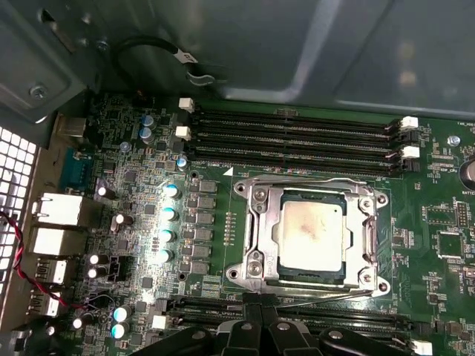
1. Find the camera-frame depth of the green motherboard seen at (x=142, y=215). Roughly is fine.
It's roughly 0.19m from the lens.
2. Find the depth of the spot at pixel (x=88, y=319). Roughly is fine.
It's roughly 0.18m from the lens.
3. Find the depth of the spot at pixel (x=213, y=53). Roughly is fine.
It's roughly 0.17m from the lens.
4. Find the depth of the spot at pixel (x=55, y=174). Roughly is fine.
It's roughly 0.18m from the lens.
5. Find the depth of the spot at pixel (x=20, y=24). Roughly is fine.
It's roughly 0.11m from the lens.
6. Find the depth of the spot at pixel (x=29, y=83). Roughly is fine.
It's roughly 0.13m from the lens.
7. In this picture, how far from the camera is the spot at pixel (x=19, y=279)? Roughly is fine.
Close to 0.16m.
